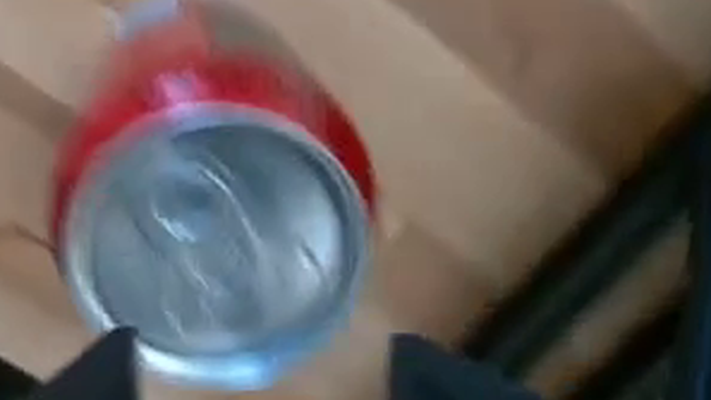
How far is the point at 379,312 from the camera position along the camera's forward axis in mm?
296

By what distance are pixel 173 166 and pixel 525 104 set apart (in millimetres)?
171

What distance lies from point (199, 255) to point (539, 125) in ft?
0.567

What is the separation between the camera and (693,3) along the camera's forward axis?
0.909 ft

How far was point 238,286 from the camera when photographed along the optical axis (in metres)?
0.141

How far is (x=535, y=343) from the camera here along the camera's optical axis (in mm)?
294

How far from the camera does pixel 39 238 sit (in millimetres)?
255

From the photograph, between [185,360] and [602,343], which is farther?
[602,343]

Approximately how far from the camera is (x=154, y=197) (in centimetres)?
13.2

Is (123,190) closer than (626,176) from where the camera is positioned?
Yes

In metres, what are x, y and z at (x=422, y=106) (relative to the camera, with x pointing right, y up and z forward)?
(0.021, 0.031, 0.269)

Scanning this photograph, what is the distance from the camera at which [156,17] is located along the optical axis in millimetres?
236

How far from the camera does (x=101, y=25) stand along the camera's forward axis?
0.234 m

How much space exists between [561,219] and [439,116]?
6.3 centimetres

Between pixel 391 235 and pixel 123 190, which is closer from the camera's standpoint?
pixel 123 190

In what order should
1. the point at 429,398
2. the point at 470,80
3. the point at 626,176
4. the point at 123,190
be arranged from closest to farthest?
the point at 429,398 → the point at 123,190 → the point at 470,80 → the point at 626,176

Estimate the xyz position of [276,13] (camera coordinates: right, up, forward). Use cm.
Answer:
(-2.5, 5.8, 24.5)

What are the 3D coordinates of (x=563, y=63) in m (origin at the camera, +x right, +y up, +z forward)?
(0.066, 0.044, 0.274)

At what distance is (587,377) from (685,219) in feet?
0.229

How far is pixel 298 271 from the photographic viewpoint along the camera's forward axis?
143mm

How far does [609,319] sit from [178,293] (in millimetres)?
207

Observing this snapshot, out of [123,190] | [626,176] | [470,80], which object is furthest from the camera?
[626,176]

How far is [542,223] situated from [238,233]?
0.593 feet
